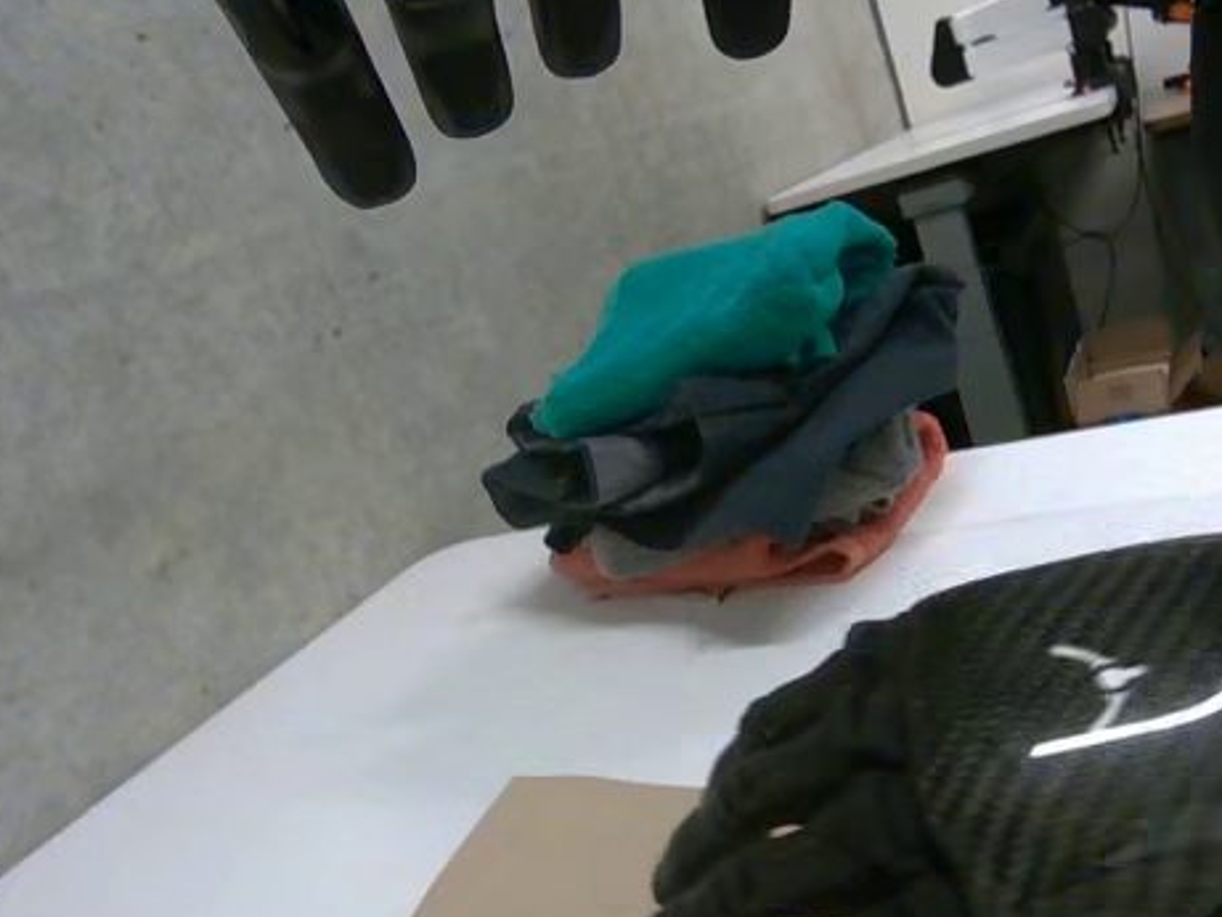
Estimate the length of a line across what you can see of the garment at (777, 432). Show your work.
Actual size ≈ 27.5 cm
Edge pixels: (526, 527), (955, 365)
Size in pixels = √((955 - 526)² + (527 - 365)²) = 459 px
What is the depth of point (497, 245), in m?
1.106
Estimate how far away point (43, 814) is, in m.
0.613
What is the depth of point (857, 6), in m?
2.470
